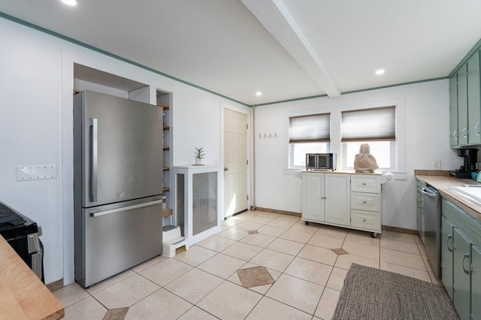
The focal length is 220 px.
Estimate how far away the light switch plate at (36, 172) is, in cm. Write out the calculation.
Edge pixels: (16, 173), (56, 172)
Real size ≈ 35.7 cm
Size in the image = √((56 − 16)² + (173 − 172)²) = 40 px
Distance = focal length × real size / size in the image = 220 × 35.7 / 40 = 196.4 cm
